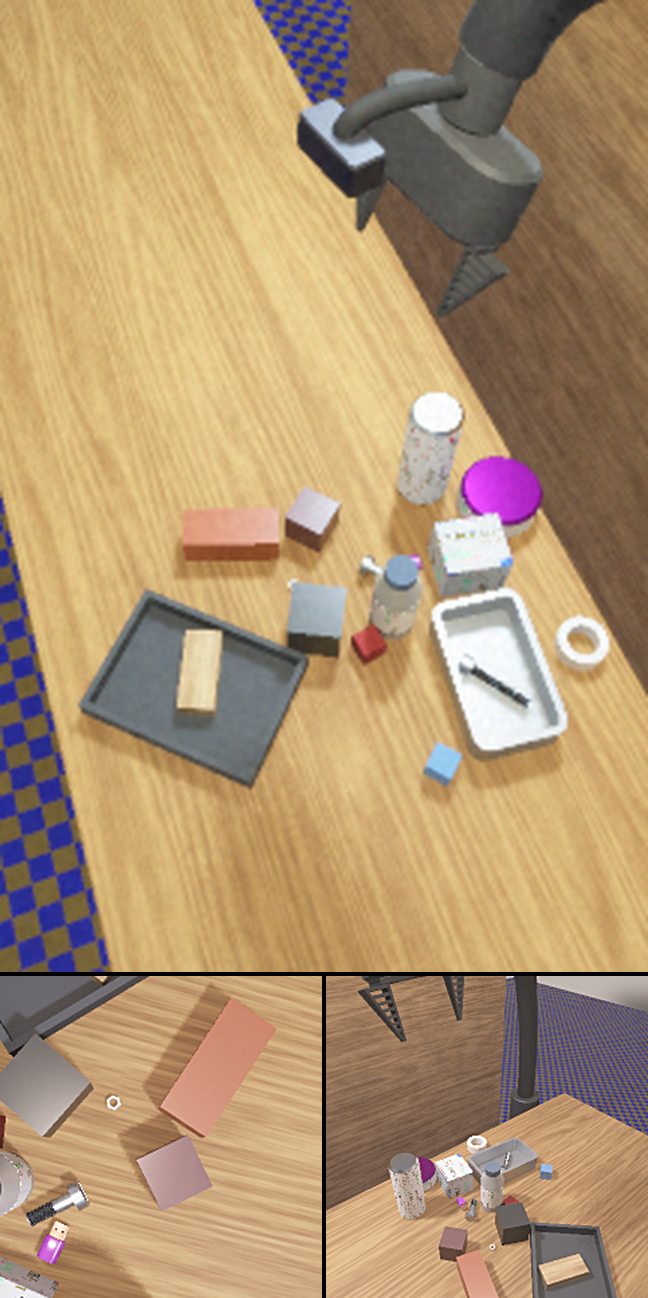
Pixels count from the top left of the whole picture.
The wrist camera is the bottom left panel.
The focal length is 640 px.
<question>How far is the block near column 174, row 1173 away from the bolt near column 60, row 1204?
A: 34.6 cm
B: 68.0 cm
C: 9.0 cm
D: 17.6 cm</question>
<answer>C: 9.0 cm</answer>
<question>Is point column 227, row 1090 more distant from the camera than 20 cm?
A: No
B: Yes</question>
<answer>B: Yes</answer>
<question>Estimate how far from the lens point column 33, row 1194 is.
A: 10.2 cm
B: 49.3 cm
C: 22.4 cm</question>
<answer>B: 49.3 cm</answer>
